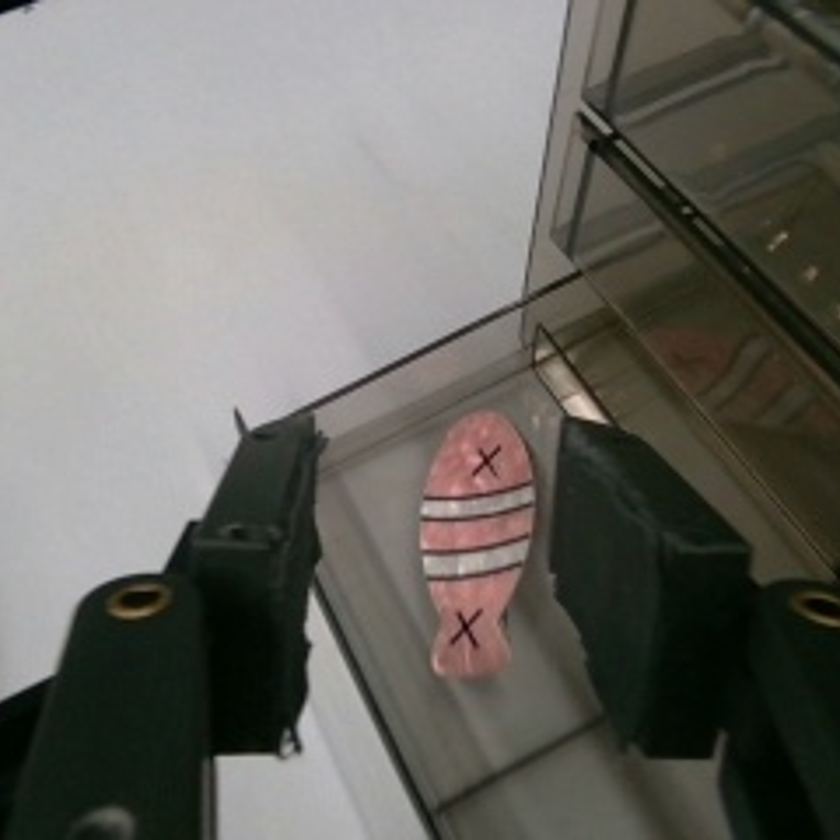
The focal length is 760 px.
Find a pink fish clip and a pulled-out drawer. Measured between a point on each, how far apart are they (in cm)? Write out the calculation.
Pink fish clip: at (477, 540), depth ≈ 15.5 cm
Pulled-out drawer: at (530, 736), depth ≈ 14.4 cm
Gap in the image plane ≈ 3.7 cm
Depth gap = 15.5 - 14.4 = 1.1 cm
Straight-line distance = sqrt(gap in the image plane^2 + depth gap^2) = sqrt(3.7^2 + 1.1^2) = 3.9 cm
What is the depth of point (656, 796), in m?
0.137
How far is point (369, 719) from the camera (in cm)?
14.9
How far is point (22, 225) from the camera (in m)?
0.225
